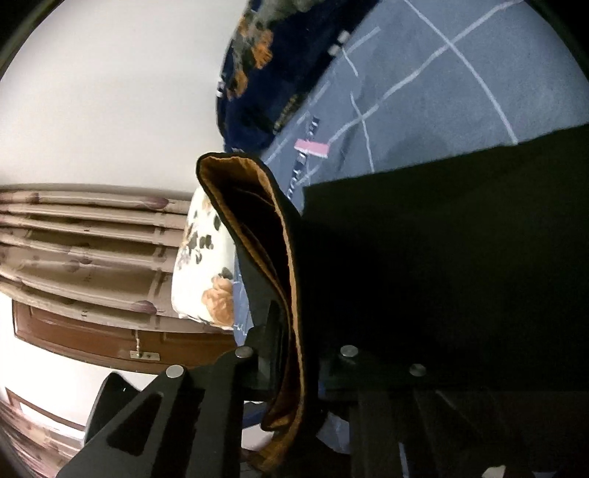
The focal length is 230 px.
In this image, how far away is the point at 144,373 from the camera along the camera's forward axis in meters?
0.910

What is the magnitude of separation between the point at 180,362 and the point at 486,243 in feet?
4.385

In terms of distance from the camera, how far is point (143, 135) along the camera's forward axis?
0.618 m

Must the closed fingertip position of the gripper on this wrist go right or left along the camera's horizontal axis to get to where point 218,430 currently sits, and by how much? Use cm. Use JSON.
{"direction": "left", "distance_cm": 2.1}

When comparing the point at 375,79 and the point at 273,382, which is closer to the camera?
the point at 273,382

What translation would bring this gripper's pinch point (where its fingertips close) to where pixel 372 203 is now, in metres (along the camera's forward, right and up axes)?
(0.031, 0.058, 0.071)

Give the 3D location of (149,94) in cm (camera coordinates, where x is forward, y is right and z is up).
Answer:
(44.9, -42.4, 45.9)

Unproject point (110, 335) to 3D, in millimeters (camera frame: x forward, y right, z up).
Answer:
(875, -999, -472)

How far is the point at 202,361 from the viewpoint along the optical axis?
108.5 centimetres

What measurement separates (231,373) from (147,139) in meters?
0.904

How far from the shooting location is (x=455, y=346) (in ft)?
0.308

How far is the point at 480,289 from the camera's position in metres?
0.086

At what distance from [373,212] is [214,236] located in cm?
64.0

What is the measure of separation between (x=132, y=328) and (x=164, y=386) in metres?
1.183

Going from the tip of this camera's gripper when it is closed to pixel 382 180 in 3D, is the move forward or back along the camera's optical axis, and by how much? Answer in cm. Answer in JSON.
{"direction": "forward", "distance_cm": 2.3}

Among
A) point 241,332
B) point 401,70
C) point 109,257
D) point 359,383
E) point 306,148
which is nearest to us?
point 359,383

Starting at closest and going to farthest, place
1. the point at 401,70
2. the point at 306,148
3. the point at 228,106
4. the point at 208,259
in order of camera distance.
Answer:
the point at 401,70 → the point at 306,148 → the point at 228,106 → the point at 208,259

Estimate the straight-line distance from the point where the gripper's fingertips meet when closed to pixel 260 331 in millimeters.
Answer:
38

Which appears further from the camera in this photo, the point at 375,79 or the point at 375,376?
the point at 375,79

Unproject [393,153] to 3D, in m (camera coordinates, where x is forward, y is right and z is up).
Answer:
(0.159, 0.080, 0.077)

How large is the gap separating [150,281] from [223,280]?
575 millimetres

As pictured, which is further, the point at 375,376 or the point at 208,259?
the point at 208,259

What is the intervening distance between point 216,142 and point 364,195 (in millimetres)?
728

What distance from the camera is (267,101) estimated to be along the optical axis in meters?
0.342

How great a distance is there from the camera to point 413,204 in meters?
0.129

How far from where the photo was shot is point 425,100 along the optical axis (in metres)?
0.123

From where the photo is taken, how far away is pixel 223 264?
0.688 m
